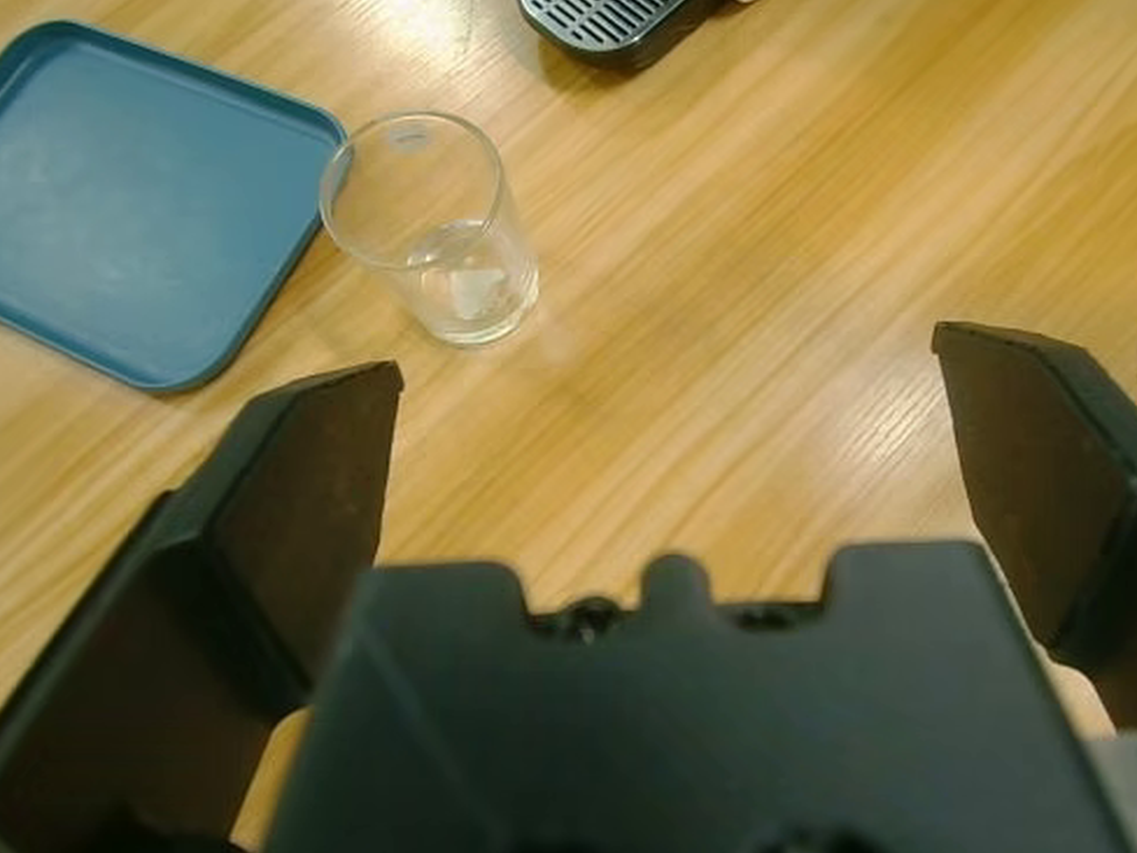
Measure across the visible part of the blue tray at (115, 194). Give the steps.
Physical span ≈ 17.3 cm
Edges: (40, 340), (180, 58)
Span in the image = √((180 − 40)² + (340 − 58)²) = 315 px
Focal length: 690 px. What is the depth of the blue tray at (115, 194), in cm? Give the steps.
Distance from the camera = focal length × physical span / span in the image = 690 × 17.3 / 315 = 37.9 cm
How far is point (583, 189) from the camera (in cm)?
36.2
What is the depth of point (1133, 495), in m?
0.073
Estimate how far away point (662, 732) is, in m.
0.046
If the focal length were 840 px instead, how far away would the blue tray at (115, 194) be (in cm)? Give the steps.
Distance from the camera = focal length × physical span / span in the image = 840 × 17.3 / 315 = 46.1 cm
